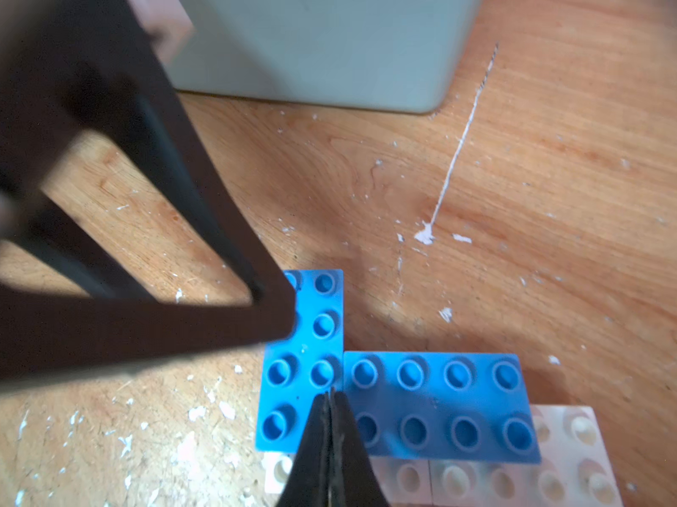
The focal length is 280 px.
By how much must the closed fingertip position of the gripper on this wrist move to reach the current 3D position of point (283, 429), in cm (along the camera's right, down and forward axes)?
(-1.8, 1.0, 0.7)

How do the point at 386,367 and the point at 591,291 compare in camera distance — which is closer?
the point at 386,367

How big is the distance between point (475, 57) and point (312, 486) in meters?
0.279

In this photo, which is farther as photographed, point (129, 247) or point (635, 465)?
point (129, 247)

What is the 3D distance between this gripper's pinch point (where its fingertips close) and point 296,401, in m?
0.019

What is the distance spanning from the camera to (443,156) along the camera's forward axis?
0.634 feet

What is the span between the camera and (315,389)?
0.359ft

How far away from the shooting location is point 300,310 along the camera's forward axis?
0.123 metres

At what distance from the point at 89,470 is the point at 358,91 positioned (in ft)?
0.829

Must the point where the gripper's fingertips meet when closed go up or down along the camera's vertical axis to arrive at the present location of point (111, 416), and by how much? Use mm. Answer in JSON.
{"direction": "down", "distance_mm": 30}

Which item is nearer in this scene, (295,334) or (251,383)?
(295,334)

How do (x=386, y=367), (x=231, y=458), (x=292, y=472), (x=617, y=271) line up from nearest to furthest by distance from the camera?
(x=292, y=472) → (x=386, y=367) → (x=231, y=458) → (x=617, y=271)

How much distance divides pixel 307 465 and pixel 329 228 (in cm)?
12.8

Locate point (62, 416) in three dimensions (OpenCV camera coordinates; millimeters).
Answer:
(-147, 81, 148)

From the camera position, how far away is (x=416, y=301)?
0.157 metres

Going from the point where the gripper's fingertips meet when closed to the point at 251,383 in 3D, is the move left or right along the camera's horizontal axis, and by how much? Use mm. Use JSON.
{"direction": "left", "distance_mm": 43}

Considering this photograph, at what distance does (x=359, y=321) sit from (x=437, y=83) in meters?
0.146

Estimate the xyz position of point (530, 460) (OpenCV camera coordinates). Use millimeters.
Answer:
(64, 64, 97)

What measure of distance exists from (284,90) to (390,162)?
0.095m

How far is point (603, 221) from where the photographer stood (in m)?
0.167

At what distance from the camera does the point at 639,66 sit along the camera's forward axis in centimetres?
21.1

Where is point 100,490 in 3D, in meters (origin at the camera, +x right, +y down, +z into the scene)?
(-0.114, 0.106, 0.134)

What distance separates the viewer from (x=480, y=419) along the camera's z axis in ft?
0.341

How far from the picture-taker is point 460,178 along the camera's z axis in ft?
0.609

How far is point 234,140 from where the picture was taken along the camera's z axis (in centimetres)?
21.4

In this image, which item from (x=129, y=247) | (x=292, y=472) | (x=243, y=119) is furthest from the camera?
(x=243, y=119)
